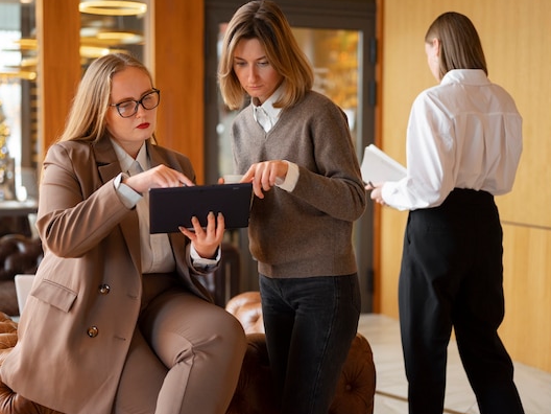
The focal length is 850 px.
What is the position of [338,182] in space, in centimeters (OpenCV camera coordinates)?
(17, -7, 233)

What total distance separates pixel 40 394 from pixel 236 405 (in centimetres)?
67

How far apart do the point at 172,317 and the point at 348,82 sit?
164 inches

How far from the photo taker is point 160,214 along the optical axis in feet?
7.14

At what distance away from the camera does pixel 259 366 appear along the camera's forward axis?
2739 mm

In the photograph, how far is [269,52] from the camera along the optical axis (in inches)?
93.1

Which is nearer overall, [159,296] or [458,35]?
[159,296]

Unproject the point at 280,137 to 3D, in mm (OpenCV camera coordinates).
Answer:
(13, -199, 2441)

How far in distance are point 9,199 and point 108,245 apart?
10.9 feet

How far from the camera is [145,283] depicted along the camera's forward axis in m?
2.47

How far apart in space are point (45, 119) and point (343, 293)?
350 centimetres

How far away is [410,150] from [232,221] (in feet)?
3.52

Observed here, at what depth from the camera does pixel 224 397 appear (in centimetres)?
224

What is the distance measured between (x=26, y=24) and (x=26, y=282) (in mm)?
2457

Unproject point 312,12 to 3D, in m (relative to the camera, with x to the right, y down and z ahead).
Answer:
(0.26, -1.38, 6.01)

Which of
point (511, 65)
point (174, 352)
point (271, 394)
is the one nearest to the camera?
point (174, 352)

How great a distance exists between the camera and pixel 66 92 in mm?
5422

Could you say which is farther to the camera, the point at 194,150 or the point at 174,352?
the point at 194,150

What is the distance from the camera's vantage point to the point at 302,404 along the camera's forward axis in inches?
95.6

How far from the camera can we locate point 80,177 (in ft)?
7.79

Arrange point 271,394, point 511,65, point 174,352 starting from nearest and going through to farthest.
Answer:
point 174,352 < point 271,394 < point 511,65

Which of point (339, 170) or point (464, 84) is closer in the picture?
point (339, 170)

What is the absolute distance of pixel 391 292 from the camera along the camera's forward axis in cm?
627
